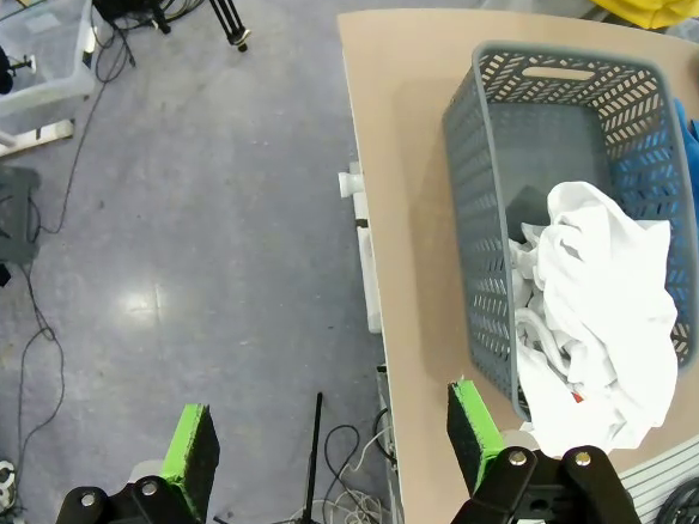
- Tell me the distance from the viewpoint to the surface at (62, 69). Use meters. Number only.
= 1.235
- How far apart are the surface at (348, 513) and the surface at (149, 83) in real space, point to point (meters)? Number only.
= 1.605
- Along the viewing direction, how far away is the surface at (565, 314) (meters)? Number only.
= 0.293
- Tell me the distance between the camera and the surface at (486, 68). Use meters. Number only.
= 0.342
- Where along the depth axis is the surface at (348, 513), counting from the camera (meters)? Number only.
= 1.297
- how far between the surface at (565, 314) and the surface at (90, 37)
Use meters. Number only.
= 1.558
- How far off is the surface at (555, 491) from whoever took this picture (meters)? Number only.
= 0.086
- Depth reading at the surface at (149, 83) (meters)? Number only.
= 1.266
